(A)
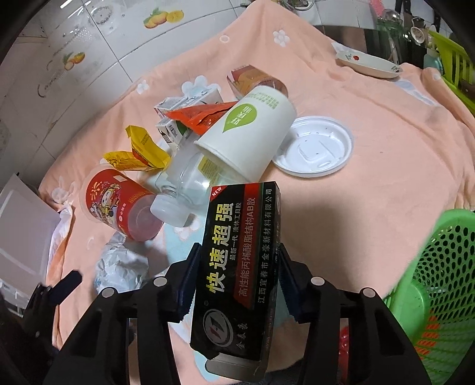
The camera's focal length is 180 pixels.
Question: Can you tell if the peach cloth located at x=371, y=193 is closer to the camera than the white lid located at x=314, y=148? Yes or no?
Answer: Yes

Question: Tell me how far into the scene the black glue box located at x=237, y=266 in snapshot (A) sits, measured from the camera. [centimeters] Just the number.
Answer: 9.4

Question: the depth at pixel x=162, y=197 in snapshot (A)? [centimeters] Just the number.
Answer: 16.8

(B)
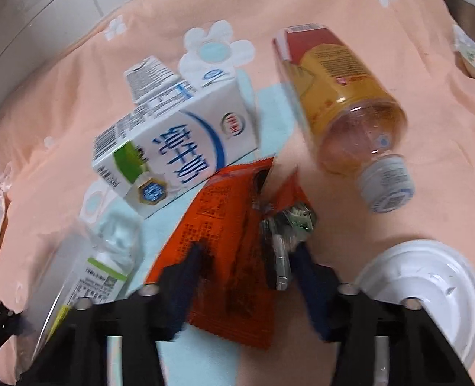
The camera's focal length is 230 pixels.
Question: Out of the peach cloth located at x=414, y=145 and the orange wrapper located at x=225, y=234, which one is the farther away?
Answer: peach cloth

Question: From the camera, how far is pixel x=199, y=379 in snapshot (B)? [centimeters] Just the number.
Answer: 9.9

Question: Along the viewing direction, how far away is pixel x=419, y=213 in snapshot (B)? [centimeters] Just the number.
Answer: 11.4

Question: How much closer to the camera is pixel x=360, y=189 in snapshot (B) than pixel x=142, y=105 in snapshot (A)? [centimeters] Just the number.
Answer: 24.7

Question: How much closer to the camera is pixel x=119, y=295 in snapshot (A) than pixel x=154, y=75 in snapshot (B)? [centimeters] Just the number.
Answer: 10.7

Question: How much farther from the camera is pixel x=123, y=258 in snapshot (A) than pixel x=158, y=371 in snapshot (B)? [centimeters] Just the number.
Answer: 8.6

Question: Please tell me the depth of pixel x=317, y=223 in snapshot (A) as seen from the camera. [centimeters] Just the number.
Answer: 14.3

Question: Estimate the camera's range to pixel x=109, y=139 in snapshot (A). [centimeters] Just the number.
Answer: 36.3

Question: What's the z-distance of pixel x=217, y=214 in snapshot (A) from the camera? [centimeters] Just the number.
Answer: 11.1

